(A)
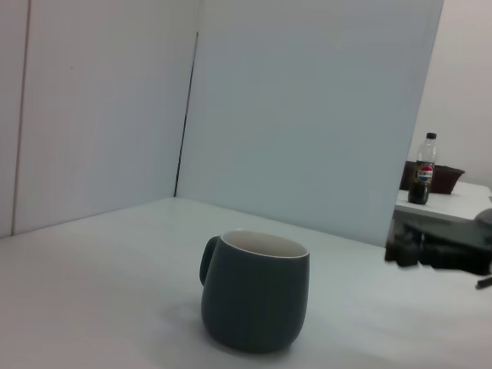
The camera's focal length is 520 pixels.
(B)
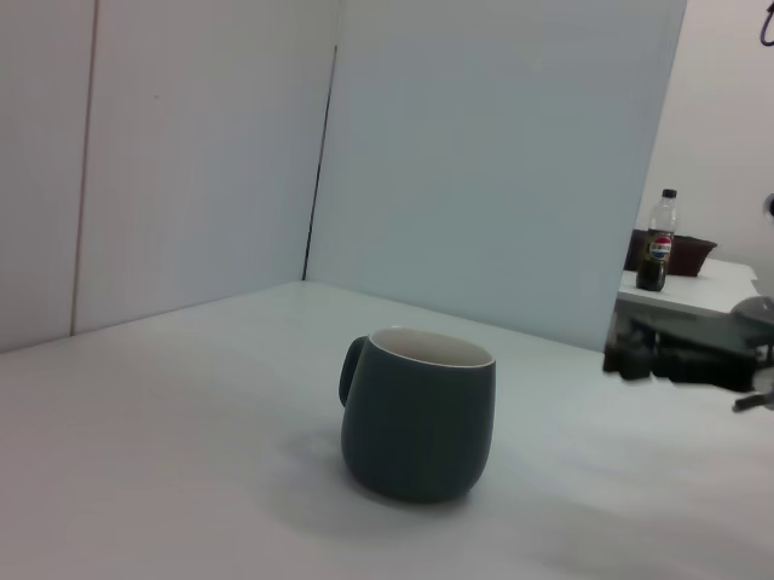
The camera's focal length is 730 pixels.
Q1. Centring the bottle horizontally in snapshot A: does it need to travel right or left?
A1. left

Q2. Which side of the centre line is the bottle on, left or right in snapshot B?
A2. right

